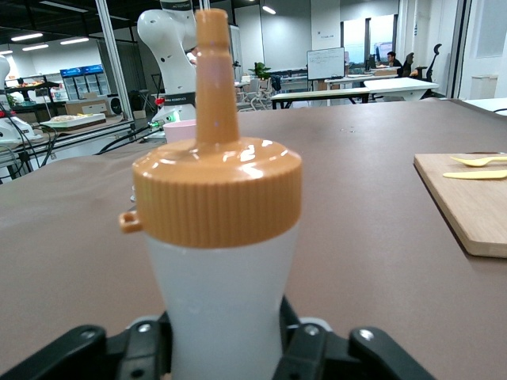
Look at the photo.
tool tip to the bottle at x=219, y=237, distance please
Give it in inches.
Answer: About 4.0 in straight-line.
